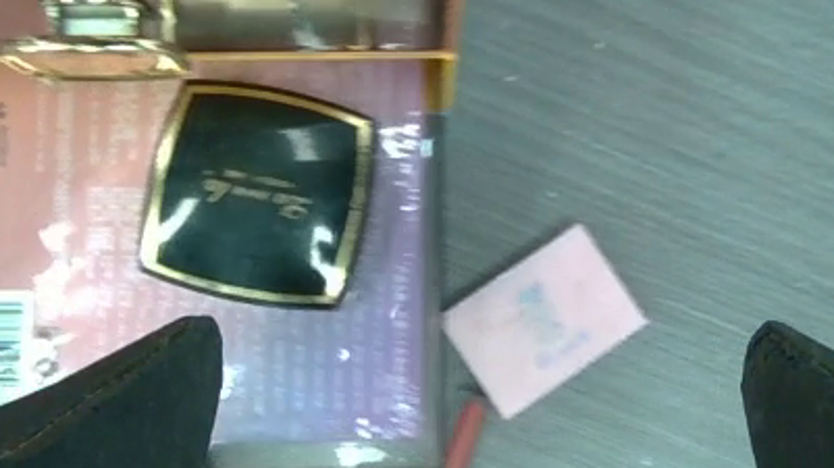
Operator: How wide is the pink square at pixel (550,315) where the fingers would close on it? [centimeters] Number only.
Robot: 5.0
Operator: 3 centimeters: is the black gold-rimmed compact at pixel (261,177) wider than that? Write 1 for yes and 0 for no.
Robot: 1
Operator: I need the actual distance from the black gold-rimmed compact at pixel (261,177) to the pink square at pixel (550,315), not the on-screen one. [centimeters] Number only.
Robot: 15.0
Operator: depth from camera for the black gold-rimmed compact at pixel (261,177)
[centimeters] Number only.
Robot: 27.3
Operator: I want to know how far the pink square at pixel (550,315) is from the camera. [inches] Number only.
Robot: 14.9
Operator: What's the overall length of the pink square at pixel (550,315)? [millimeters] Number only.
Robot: 73
